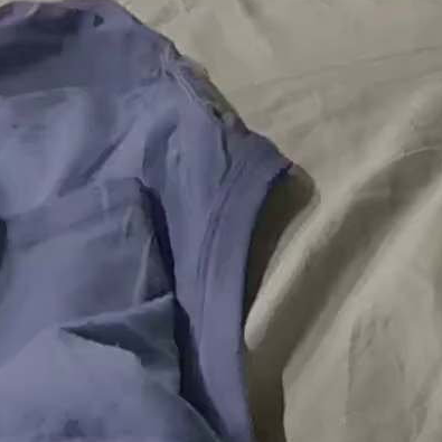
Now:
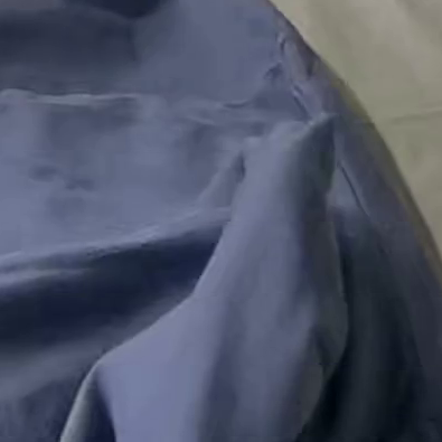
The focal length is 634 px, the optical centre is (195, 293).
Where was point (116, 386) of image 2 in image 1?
[34, 201]
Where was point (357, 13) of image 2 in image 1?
[222, 37]
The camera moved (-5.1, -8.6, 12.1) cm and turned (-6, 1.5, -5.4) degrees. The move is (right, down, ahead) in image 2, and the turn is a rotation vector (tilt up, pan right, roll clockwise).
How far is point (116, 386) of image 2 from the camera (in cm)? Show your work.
Same point in image 1: (34, 201)
Lens distortion: small
Without the rotation = (34, 201) rotated by (6, -1.5, 5.4) degrees = (25, 115)
Parallax in y = 115 - 386 = -271 px
Pixels from centre = 115 - 293 = -178 px
Depth = (focal length * move down - pixels from centre * move ahead) / parallax = (634 * (-8.6) - (-178) * 12.1) / (-271) = (-5452.4 - (-2153.8)) / (-271) = -3298.6 / (-271) = 12.2 cm
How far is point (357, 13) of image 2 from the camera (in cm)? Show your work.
Same point in image 1: (222, 37)
Lens distortion: too large to triangulate
Estimated depth ~ 28.1 cm
